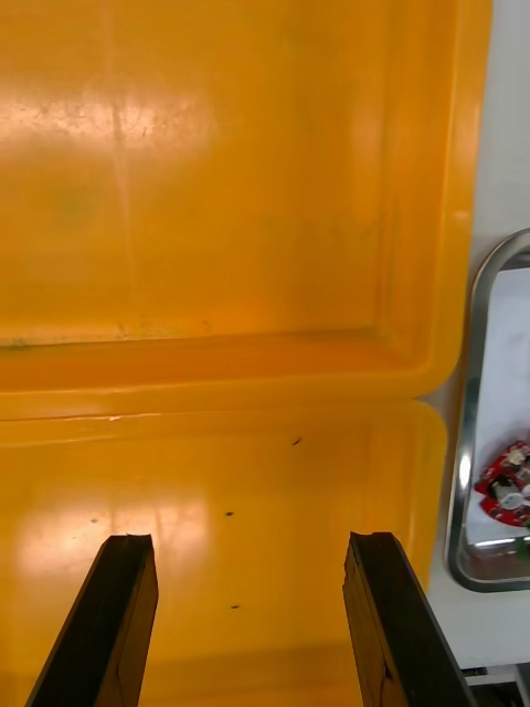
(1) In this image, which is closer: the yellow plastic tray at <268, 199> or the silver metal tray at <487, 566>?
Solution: The yellow plastic tray.
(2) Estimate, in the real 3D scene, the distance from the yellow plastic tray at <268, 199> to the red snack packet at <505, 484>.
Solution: 0.255 meters.
